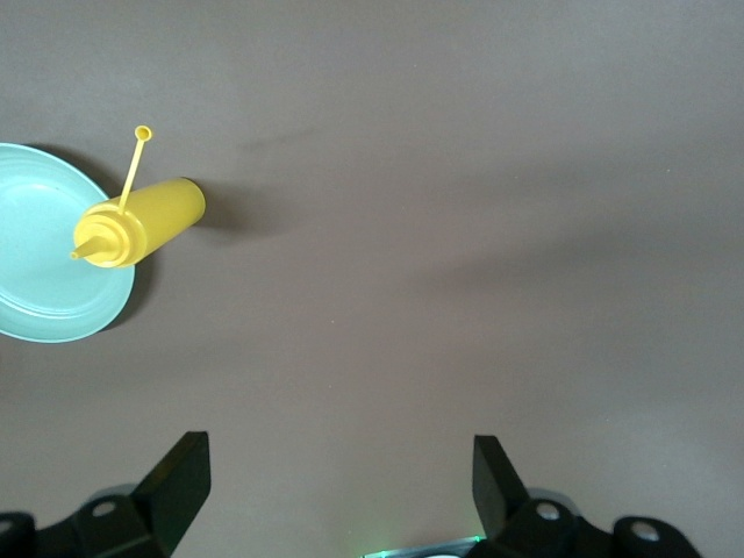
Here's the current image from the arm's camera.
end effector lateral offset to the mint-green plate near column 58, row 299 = Left 31.7 centimetres.
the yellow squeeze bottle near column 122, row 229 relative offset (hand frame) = Left 15.8 centimetres, up 7.8 centimetres, forward 14.8 centimetres.
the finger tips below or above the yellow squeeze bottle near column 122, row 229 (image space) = Below.
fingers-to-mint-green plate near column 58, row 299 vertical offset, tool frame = Up 0.5 centimetres.
